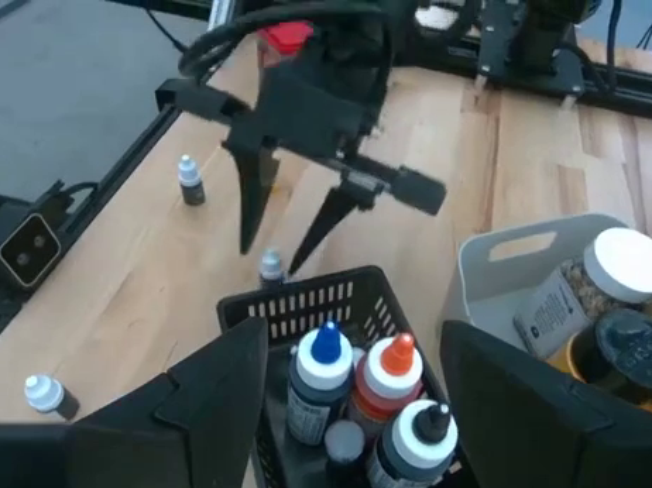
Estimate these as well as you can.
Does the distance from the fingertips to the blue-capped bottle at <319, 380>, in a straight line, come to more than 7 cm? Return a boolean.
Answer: true
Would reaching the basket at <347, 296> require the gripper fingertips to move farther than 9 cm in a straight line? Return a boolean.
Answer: true
